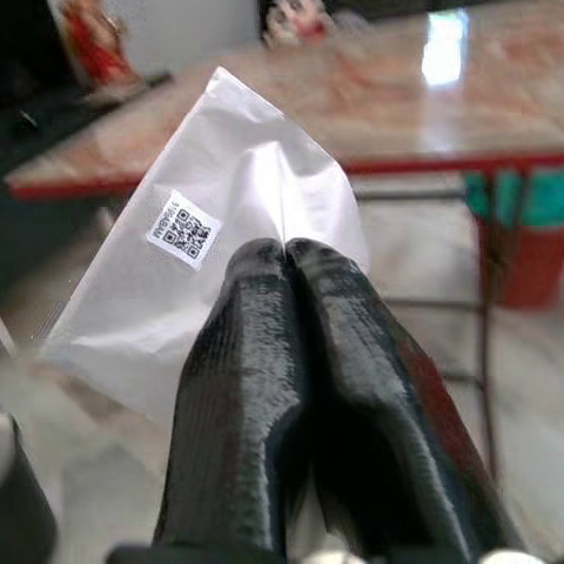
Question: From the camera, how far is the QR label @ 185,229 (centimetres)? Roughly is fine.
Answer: About 11 centimetres from the camera.

